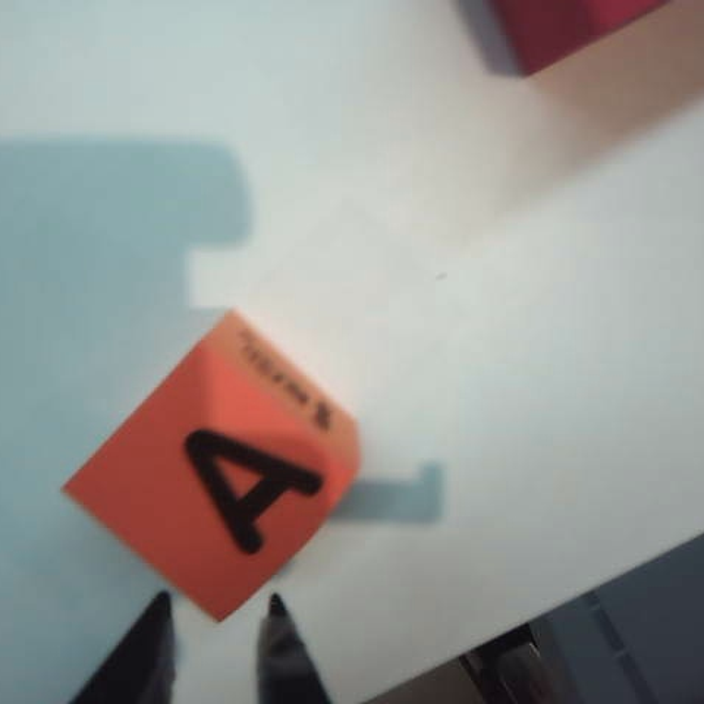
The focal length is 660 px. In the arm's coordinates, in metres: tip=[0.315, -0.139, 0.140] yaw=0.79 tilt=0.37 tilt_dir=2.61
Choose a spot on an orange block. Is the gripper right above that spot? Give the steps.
Orange block: at (231, 465)
Spot straight below the gripper: (269, 478)
Gap right in the image ≈ -0.009 m
Gap up in the image ≈ 0.002 m
Image right, in the arm's axes = (cos(yaw), sin(yaw)) = (cos(0.79), sin(0.79)) = (0.704, 0.710)
Image up, in the arm's axes = (-sin(yaw), cos(yaw)) = (-0.710, 0.704)
Move = gap right × image right + gap up × image up = -0.009 × (0.704, 0.710) + 0.002 × (-0.710, 0.704) = (-0.008, -0.005) m
Target = tip + move = (0.315, -0.139) + (-0.008, -0.005) = (0.307, -0.144) m
Length of the move = √((-0.008)² + (-0.005)²) = 0.009 m
Lined up (within 0.02 m)? 0.009 < 0.02, so yes
